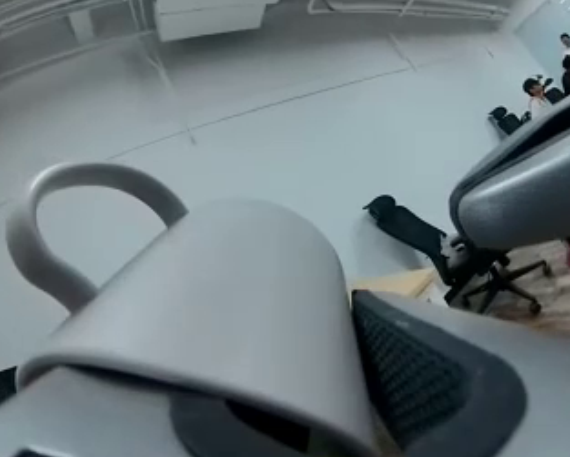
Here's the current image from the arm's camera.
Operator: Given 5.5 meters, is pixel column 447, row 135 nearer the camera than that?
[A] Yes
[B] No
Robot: [A]
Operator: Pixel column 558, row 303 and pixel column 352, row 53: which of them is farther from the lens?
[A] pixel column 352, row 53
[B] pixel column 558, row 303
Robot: [A]
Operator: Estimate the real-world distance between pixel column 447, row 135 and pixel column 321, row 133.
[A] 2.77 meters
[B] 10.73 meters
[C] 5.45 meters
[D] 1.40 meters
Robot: [D]
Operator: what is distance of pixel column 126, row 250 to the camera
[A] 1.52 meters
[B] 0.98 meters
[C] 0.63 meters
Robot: [A]
